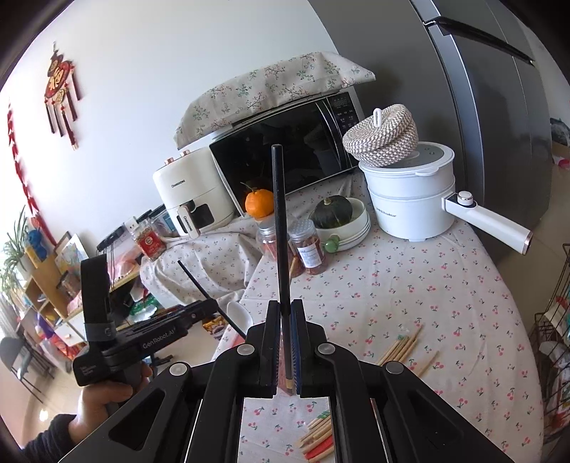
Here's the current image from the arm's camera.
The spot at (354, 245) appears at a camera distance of 20.3 inches.
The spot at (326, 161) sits 24.6 inches from the camera.
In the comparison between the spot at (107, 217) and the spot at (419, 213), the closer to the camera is the spot at (419, 213).
